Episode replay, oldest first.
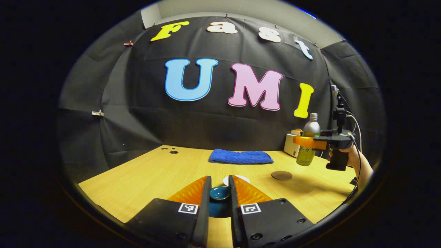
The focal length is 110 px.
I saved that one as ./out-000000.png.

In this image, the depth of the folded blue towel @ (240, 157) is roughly 580 mm.
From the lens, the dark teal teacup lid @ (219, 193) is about 104 mm away.
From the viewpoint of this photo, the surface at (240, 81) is 637 mm away.
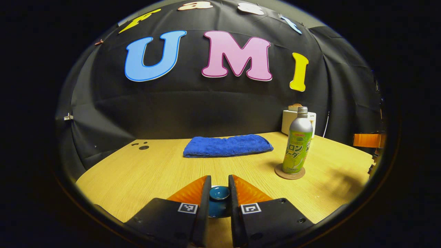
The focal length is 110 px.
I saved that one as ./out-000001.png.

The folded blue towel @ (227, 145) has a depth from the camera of 421 mm.
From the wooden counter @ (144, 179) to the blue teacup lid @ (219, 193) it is 245 mm.
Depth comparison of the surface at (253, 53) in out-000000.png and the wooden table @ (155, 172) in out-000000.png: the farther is the surface at (253, 53) in out-000000.png.
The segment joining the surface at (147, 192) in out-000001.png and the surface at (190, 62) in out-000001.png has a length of 560 mm.
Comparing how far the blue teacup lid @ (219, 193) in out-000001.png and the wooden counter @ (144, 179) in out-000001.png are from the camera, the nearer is the blue teacup lid.
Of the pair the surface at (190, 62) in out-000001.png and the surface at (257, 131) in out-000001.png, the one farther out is the surface at (257, 131) in out-000001.png.
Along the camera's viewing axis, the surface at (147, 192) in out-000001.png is 164 mm out.
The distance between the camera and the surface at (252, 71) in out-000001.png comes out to 480 mm.
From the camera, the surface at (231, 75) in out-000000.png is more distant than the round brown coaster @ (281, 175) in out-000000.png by 260 mm.
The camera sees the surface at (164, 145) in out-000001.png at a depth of 471 mm.
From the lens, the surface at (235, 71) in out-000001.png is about 468 mm away.
